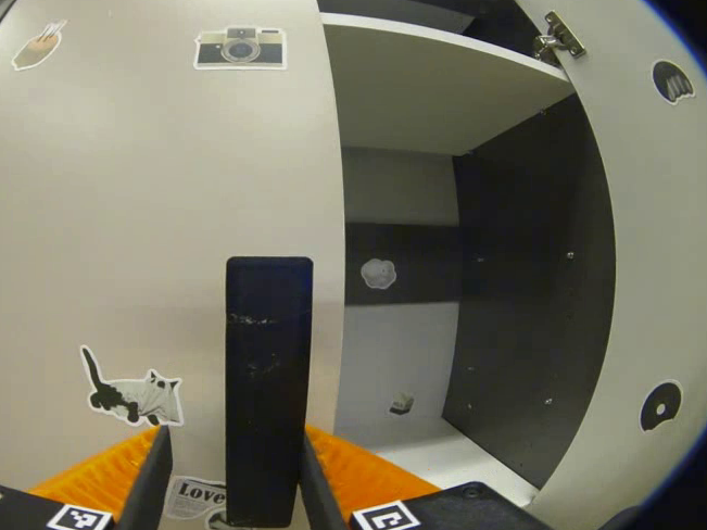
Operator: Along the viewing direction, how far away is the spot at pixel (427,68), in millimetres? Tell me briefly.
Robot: From the viewpoint of this photo, the spot at pixel (427,68) is 261 millimetres away.
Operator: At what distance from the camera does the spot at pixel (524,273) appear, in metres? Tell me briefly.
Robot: In camera coordinates, the spot at pixel (524,273) has a depth of 0.362 metres.
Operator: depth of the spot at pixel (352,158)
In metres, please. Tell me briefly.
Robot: The spot at pixel (352,158) sits 0.444 metres from the camera.
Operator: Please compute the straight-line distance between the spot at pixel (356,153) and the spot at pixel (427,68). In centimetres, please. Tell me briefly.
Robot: Between the spot at pixel (356,153) and the spot at pixel (427,68), the distance is 19.8 centimetres.
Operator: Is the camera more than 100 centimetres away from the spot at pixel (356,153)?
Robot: No
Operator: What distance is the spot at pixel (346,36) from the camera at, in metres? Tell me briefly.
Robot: In camera coordinates, the spot at pixel (346,36) has a depth of 0.211 metres.
